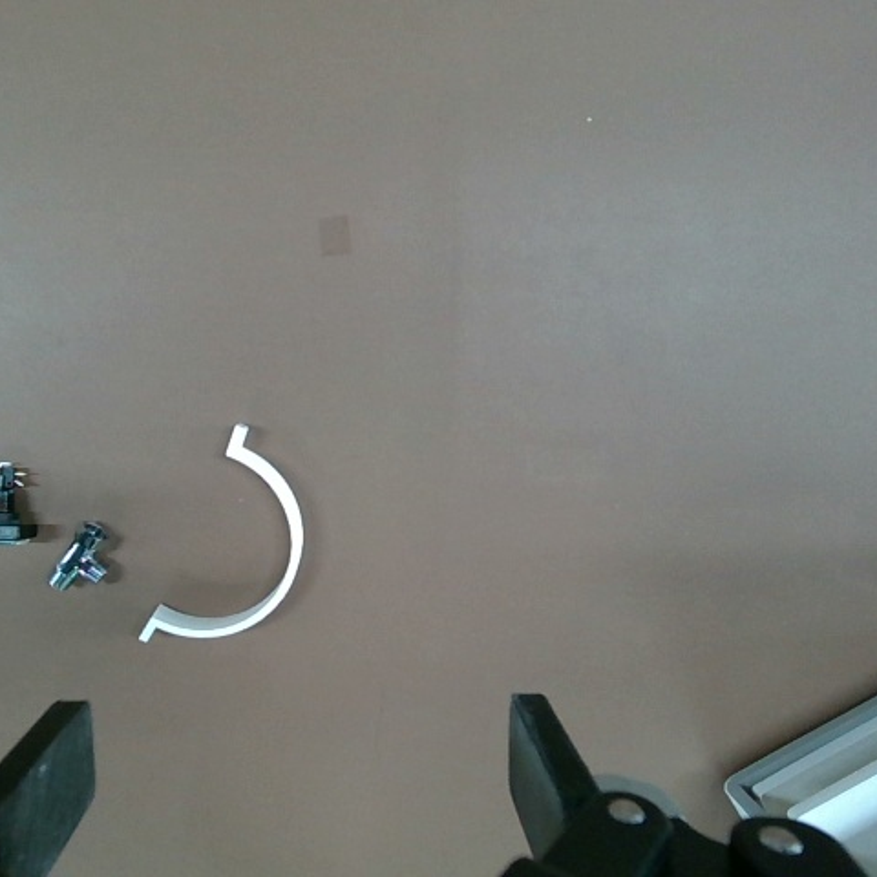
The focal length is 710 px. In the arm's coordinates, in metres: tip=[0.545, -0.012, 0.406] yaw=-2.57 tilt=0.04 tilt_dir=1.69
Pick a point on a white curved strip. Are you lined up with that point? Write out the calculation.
White curved strip: pixel (167, 620)
Where the gripper would land: (345, 460)
Gap right in the picture ≈ -0.147 m
Gap up in the picture ≈ -0.128 m
Picture right, in the arm's axes = (cos(yaw), sin(yaw)) = (cos(-2.57), sin(-2.57)) = (-0.841, -0.541)
Picture up, in the arm's axes = (-sin(yaw), cos(yaw)) = (0.541, -0.841)
Move = gap right × picture right + gap up × picture up = -0.147 × (-0.841, -0.541) + (-0.128) × (0.541, -0.841) = (0.054, 0.187) m
Goal = tip + move = (0.545, -0.012) + (0.054, 0.187) = (0.599, 0.175) m
Distance to move = √(0.054² + 0.187²) = 0.195 m
Lined up (within 0.02 m)? 0.195 ≥ 0.02, so no
